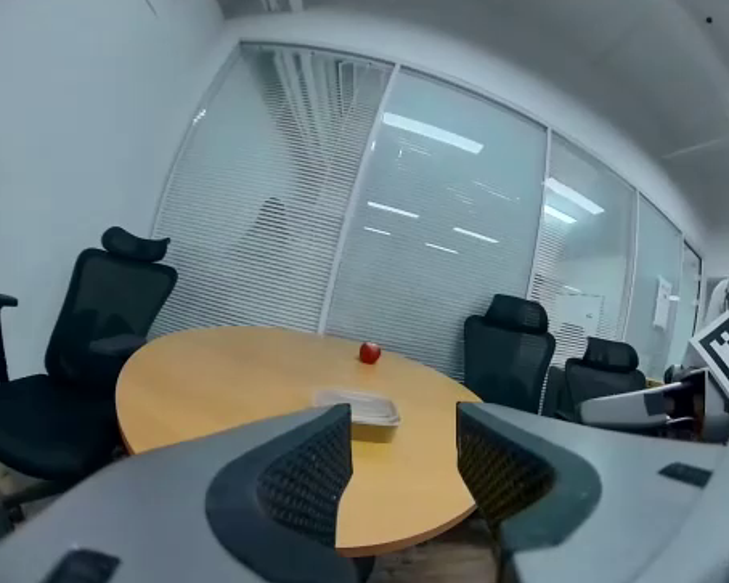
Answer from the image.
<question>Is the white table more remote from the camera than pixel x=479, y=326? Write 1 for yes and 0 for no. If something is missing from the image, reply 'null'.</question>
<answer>null</answer>
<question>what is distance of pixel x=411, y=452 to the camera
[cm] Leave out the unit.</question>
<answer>43</answer>
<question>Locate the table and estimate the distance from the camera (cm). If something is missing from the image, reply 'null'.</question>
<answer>x=203, y=381, 52cm</answer>
